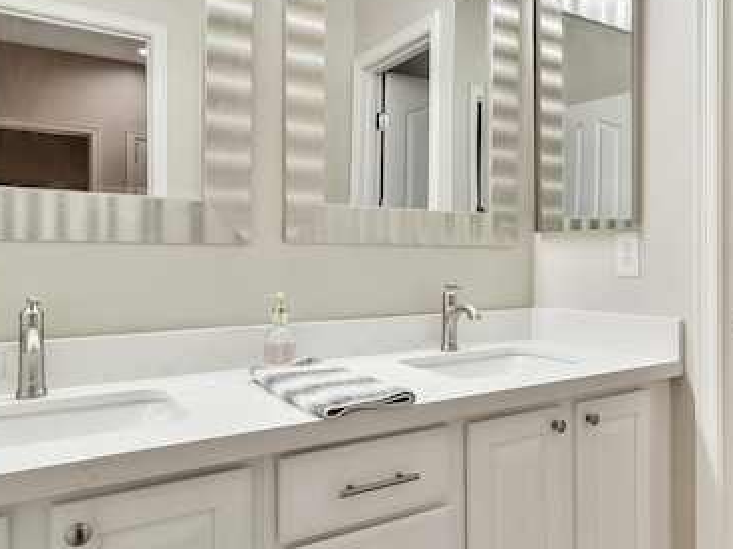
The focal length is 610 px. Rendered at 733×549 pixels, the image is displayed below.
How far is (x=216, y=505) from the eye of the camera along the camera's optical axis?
991 millimetres

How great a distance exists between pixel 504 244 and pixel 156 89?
1.06 meters

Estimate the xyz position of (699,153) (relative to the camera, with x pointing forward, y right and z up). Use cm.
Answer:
(140, 83, 30)

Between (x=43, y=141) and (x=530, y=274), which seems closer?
(x=43, y=141)

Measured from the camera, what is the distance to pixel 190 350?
4.80 feet

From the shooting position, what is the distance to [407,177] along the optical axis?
1753 mm

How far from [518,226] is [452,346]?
49 cm

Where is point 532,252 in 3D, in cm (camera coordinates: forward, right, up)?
(197, 56, 7)

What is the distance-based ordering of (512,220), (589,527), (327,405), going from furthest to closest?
(512,220) → (589,527) → (327,405)

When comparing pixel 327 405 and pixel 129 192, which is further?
pixel 129 192

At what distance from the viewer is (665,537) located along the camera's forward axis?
4.88ft

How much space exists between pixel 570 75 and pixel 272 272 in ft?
3.52

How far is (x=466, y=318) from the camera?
1837 millimetres

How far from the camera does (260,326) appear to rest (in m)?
1.54

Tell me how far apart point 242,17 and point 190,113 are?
0.88 ft

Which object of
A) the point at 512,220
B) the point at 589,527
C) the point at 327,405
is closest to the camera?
the point at 327,405

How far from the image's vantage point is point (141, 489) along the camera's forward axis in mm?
948

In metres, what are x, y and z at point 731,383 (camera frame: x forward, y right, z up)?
(1.40, 0.91, -0.27)

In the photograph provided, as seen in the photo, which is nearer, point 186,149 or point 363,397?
point 363,397

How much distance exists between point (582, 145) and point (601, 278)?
0.41 m

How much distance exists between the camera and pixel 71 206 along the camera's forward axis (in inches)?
54.6

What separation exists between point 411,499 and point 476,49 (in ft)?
4.47

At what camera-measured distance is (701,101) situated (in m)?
1.40
